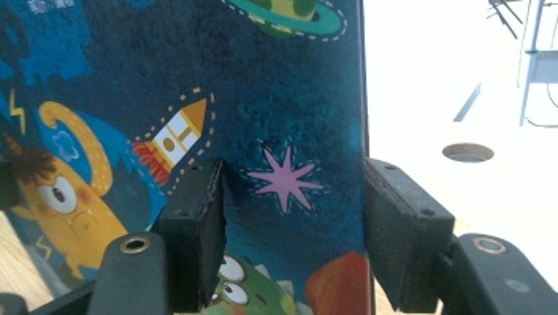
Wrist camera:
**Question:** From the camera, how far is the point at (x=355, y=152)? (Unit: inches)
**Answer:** 3.3

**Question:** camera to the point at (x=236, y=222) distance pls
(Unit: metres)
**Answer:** 0.106

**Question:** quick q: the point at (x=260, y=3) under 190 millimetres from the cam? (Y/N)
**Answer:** Y

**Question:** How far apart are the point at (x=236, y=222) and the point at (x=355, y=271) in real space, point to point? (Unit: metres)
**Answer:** 0.038

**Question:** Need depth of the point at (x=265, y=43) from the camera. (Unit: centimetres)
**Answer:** 8.2

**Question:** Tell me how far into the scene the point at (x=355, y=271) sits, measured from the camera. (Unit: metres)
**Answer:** 0.095

